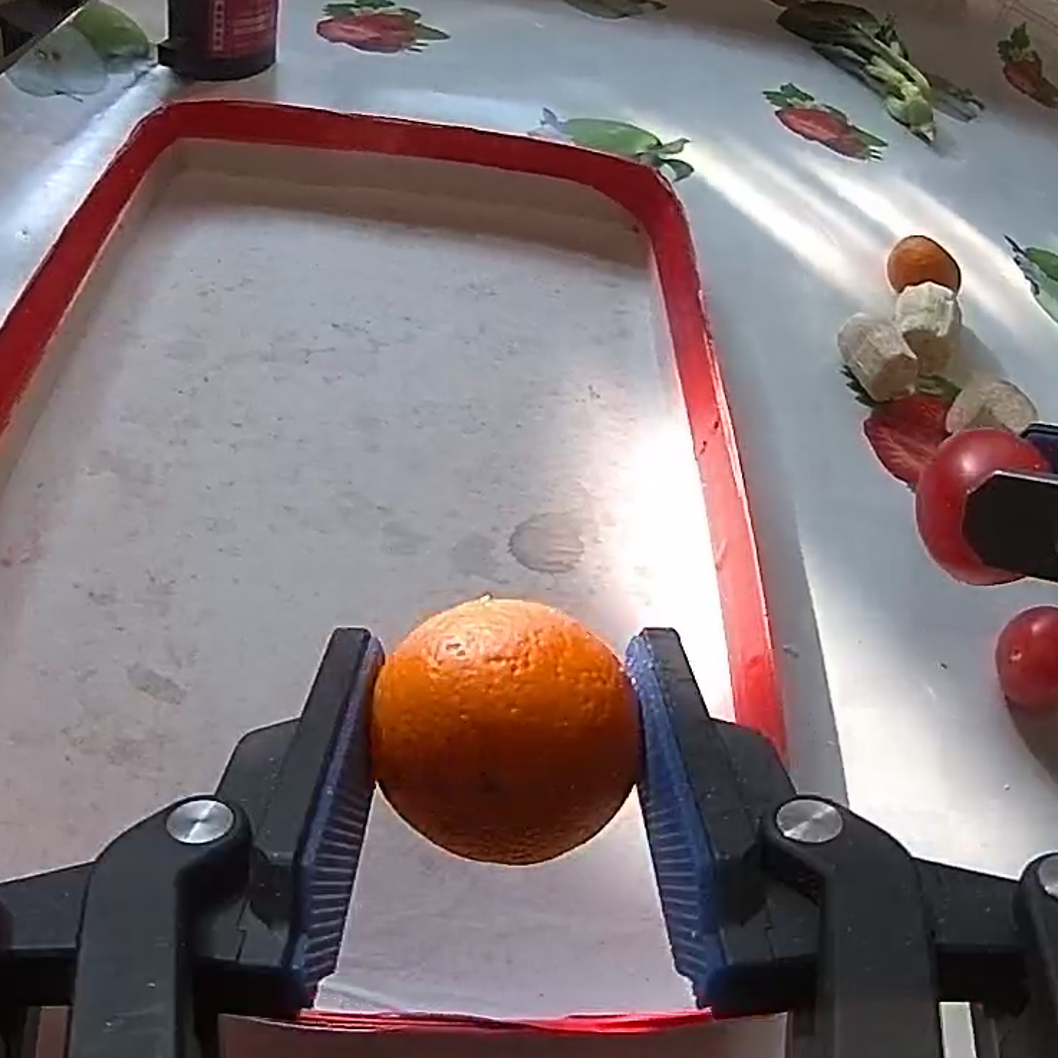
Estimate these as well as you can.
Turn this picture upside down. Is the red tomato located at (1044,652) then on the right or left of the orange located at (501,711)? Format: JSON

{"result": "left"}

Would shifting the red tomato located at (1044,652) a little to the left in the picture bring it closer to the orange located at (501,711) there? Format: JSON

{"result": "yes"}

